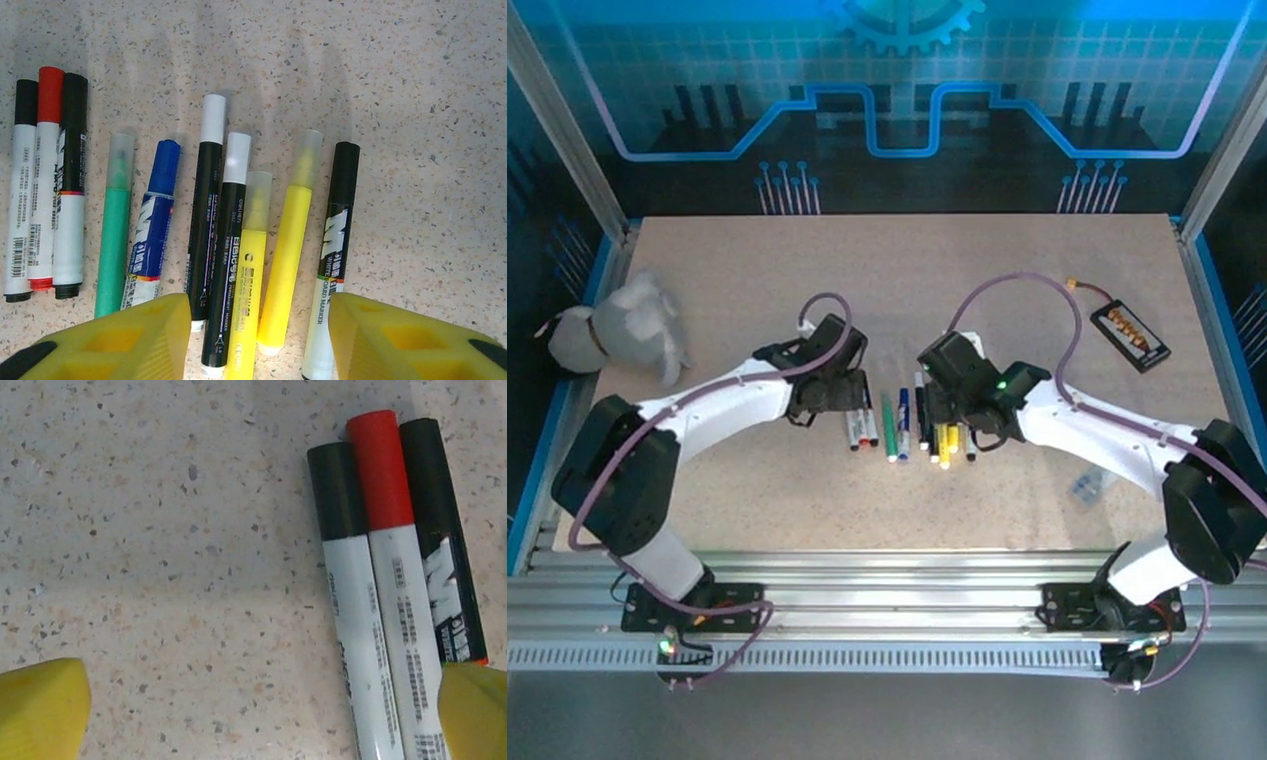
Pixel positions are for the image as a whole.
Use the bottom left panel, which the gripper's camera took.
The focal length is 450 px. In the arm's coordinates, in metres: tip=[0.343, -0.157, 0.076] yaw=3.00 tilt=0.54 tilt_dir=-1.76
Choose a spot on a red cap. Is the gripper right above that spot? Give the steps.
Red cap: pixel (377, 464)
Spot straight below the gripper: (257, 630)
Error right in the picture ≈ 0.038 m
Error up in the picture ≈ 0.056 m
Picture right, in the arm's axes = (cos(yaw), sin(yaw)) = (cos(3.00), sin(3.00)) = (-0.990, 0.141)
Picture up, in the arm's axes = (-sin(yaw), cos(yaw)) = (-0.141, -0.990)
Move = error right × picture right + error up × picture up = 0.038 × (-0.990, 0.141) + 0.056 × (-0.141, -0.990) = (-0.046, -0.050) m
Goal = tip + move = (0.343, -0.157) + (-0.046, -0.050) = (0.297, -0.207) m
Distance to move = √((-0.046)² + (-0.050)²) = 0.068 m
Lined up (within 0.02 m)? 0.068 ≥ 0.02, so no
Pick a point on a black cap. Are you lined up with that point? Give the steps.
Black cap: pixel (335, 490)
Spot straight below the gripper: (257, 630)
Error right in the picture ≈ 0.025 m
Error up in the picture ≈ 0.047 m
Picture right, in the arm's axes = (cos(yaw), sin(yaw)) = (cos(3.00), sin(3.00)) = (-0.990, 0.141)
Picture up, in the arm's axes = (-sin(yaw), cos(yaw)) = (-0.141, -0.990)
Move = error right × picture right + error up × picture up = 0.025 × (-0.990, 0.141) + 0.047 × (-0.141, -0.990) = (-0.031, -0.043) m
Goal = tip + move = (0.343, -0.157) + (-0.031, -0.043) = (0.312, -0.200) m
Distance to move = √((-0.031)² + (-0.043)²) = 0.053 m
Lined up (within 0.02 m)? 0.053 ≥ 0.02, so no
